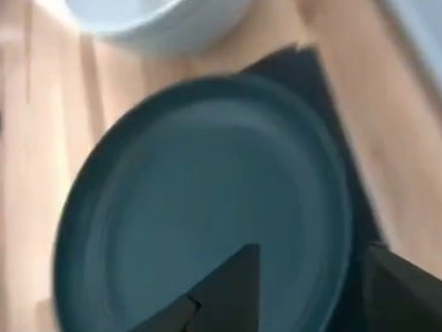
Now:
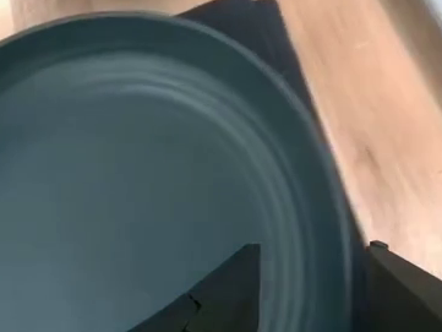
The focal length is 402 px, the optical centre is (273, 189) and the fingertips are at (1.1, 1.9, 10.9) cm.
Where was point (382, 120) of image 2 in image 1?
[390, 123]
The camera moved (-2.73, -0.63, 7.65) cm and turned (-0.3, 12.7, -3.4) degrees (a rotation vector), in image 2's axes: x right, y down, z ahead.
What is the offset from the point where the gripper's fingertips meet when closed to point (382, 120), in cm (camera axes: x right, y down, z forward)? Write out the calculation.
Same point in image 1: (390, 123)
Lens distortion: small
Without the rotation = (390, 123) rotated by (0.3, -12.7, 3.4) degrees = (301, 128)
Parallax in x = 301 - 382 = -81 px
Pixels from centre = 301 - 273 = 28 px
Depth = (focal length × move right - pixels from centre × move ahead) / parallax = (402 × (-2.73) - 28 × 7.65) / (-81) = (-1097.46 - 214.2) / (-81) = -1311.66 / (-81) = 16.2 cm
Right of the camera = (x - centre x) × depth / focal length = (382 - 273) × 16.2 / 402 = 4.4 cm
Down from the camera = (y - centre y) × depth / focal length = (120 - 189) × 16.2 / 402 = -2.8 cm
Offset = (right, down, depth) - fingertips = (4.4, -2.8, 16.2) - (1.1, 1.9, 10.9) = (3.3, -4.7, 5.3) cm
If I closed now, would that point be between the fingertips? no
